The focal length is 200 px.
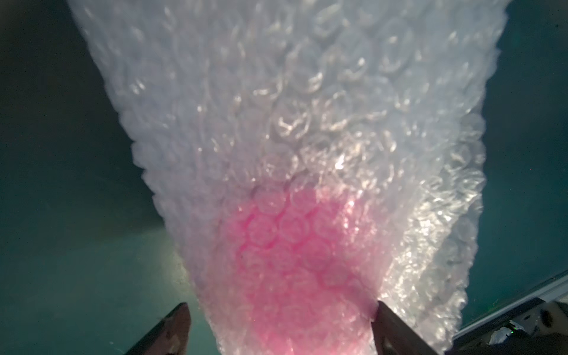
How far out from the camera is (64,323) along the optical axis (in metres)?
0.127

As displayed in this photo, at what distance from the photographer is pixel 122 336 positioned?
0.140 meters

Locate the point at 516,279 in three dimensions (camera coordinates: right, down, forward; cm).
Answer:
(34.0, 13.1, 28.7)

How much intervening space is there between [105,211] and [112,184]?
0.017m

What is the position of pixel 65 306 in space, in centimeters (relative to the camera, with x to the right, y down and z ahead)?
(-13.7, 7.3, 12.5)

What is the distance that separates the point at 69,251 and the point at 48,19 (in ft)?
0.371

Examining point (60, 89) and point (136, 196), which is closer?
point (60, 89)

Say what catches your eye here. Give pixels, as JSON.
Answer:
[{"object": "covered bowl", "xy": [292, 245]}]

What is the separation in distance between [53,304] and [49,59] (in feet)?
0.439

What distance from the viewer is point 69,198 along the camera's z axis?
0.111m

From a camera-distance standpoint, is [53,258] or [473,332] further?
[473,332]

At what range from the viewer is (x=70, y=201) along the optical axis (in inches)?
4.41

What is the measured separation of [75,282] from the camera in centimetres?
12.4

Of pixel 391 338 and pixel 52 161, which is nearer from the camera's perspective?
pixel 391 338

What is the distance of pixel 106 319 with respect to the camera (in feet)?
0.439

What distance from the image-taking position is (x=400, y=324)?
2.92 inches

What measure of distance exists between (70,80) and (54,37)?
0.016 meters

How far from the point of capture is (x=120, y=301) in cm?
13.3
